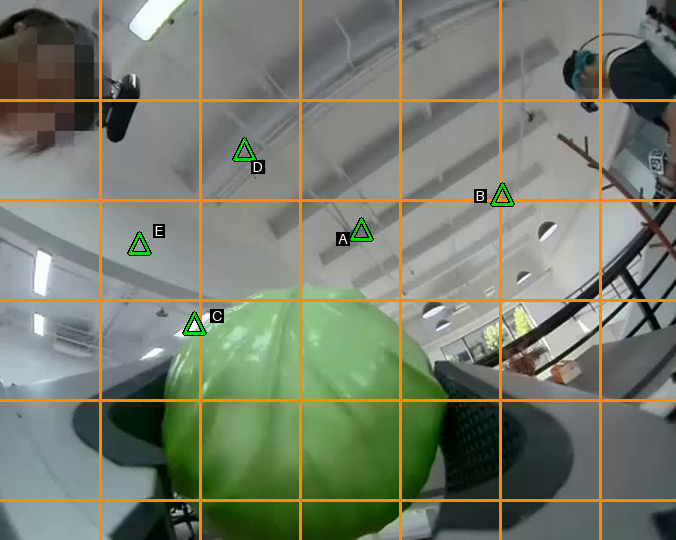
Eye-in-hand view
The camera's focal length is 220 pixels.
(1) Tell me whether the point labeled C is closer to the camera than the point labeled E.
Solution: No.
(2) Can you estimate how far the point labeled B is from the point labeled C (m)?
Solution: About 7.01 meters.
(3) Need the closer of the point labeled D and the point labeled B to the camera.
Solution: The point labeled D.
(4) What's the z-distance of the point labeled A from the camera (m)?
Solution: About 4.33 meters.
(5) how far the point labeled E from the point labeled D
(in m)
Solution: About 1.34 meters.
